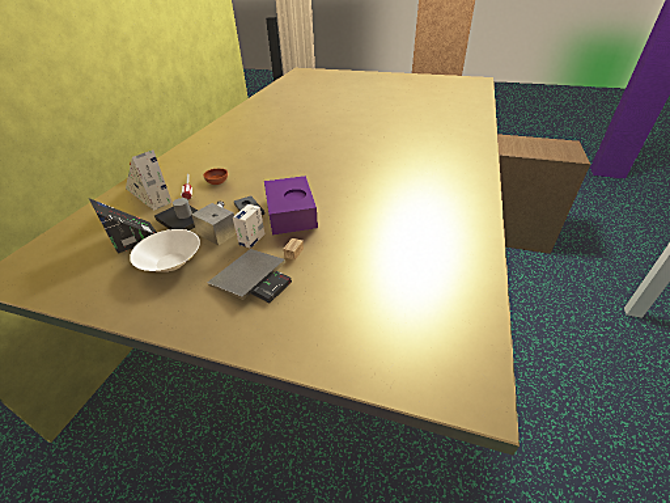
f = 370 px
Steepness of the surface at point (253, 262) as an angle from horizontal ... 8°
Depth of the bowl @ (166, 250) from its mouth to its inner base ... 0.033 meters
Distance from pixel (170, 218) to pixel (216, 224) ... 0.154 meters
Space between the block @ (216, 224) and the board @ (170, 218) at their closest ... 0.024 meters
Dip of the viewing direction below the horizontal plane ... 39°
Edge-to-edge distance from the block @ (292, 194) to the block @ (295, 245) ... 0.048 meters
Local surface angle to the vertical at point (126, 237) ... 0°
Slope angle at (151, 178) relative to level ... 90°
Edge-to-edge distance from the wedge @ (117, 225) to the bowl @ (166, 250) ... 0.038 meters
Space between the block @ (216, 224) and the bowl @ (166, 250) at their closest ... 0.025 meters
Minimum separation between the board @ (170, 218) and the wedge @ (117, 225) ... 0.013 meters
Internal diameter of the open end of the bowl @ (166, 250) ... 0.119 meters
